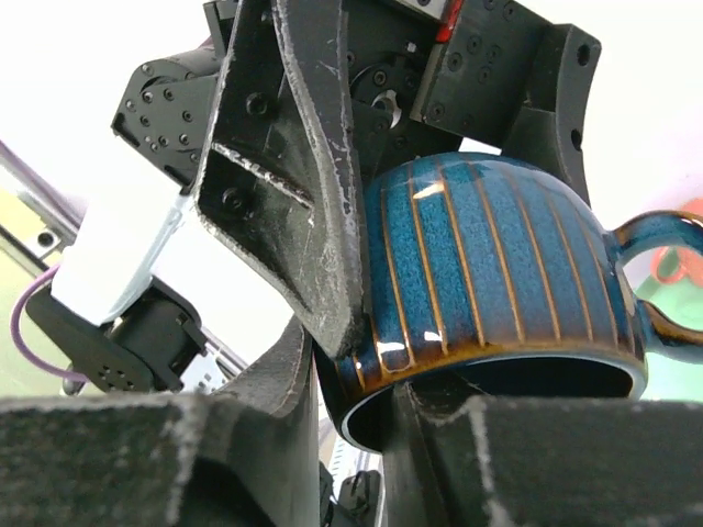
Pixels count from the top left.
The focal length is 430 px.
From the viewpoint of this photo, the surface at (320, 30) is 0.103 m away.
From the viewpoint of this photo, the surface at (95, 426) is 0.033 m away.
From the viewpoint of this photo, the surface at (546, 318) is 0.081 m away.
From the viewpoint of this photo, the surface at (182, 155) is 0.243 m away.
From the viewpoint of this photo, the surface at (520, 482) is 0.030 m away.
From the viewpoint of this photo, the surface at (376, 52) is 0.157 m away.
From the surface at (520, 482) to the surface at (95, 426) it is 0.032 m.
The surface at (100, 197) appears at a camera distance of 0.283 m.
